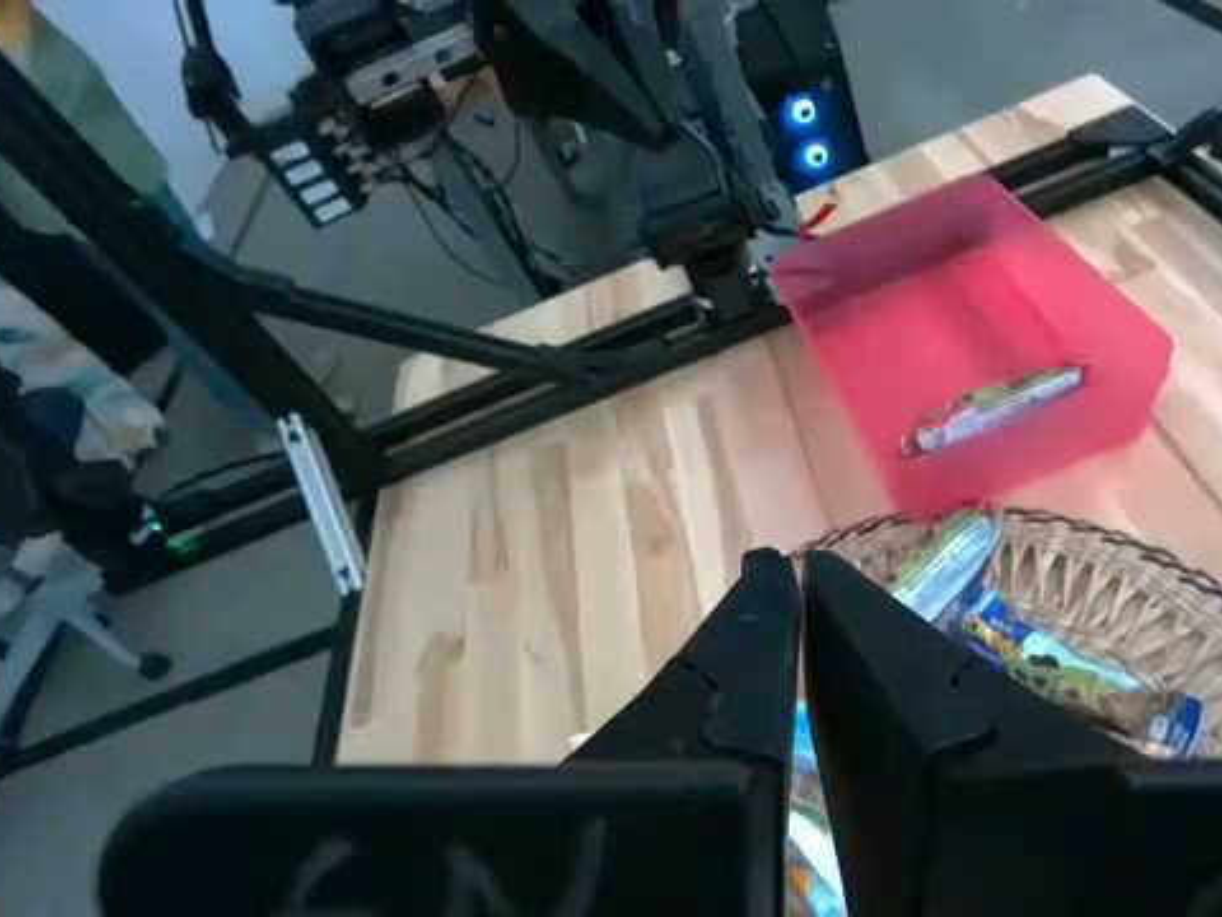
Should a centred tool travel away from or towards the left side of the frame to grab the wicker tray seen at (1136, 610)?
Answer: Away from
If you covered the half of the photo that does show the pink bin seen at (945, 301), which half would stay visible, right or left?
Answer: Left
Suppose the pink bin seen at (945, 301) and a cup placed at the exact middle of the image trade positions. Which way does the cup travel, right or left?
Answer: Right
